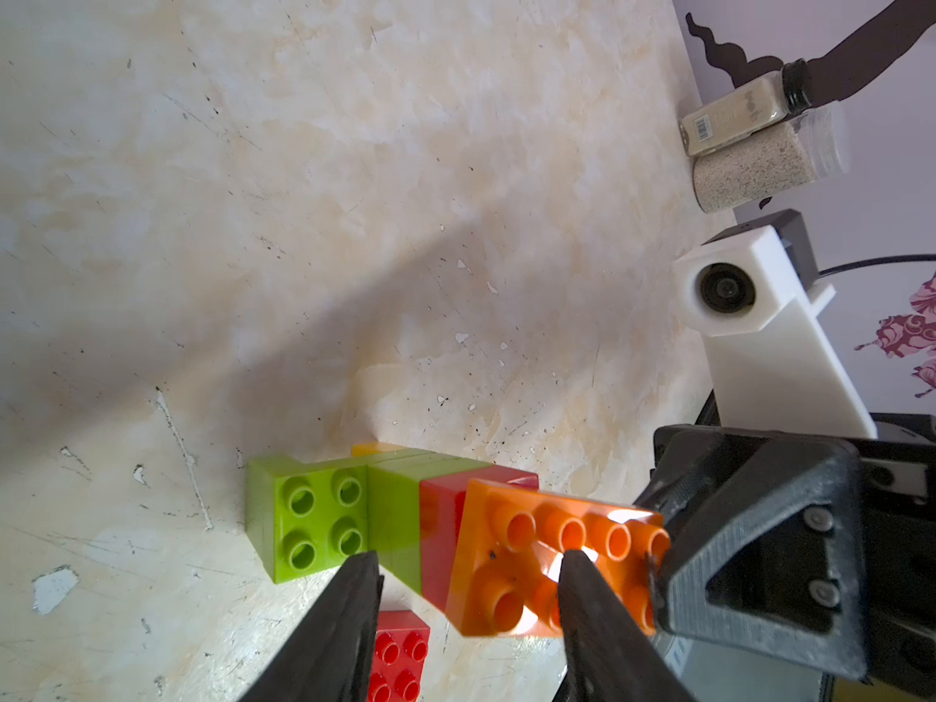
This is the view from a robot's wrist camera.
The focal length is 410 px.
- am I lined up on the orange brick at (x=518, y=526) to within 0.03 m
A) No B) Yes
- B)
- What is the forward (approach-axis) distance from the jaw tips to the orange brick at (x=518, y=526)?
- 6 mm.
